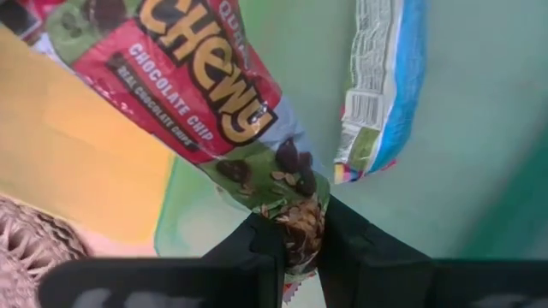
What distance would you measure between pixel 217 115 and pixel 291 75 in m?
0.113

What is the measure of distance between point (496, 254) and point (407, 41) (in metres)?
0.142

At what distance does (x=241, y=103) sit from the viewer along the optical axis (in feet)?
0.213

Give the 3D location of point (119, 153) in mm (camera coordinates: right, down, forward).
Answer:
(-117, 1, 209)

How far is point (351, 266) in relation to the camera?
0.211 feet

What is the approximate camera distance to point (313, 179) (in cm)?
7.6

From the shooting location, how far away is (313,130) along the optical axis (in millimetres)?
175

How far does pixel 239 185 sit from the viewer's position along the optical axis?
2.95 inches

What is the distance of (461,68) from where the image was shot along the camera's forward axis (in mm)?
150

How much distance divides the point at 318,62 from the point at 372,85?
41mm

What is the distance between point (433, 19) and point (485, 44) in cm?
3.0

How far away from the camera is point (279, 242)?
0.065 metres

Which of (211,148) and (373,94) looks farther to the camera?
(373,94)

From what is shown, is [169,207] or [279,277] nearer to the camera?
[279,277]

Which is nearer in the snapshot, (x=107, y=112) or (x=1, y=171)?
(x=107, y=112)

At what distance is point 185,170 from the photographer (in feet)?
0.664

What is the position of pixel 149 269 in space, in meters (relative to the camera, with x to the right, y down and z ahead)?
(-0.015, 0.015, 0.034)
